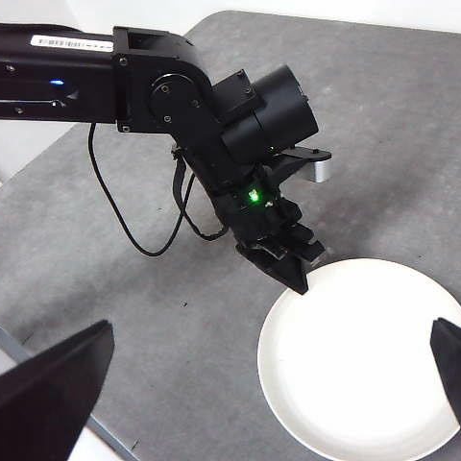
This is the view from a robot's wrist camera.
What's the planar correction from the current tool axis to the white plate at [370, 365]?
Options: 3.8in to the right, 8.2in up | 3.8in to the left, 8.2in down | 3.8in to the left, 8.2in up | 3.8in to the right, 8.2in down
3.8in to the right, 8.2in down
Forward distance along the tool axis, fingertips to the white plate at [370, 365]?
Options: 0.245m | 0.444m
0.245m
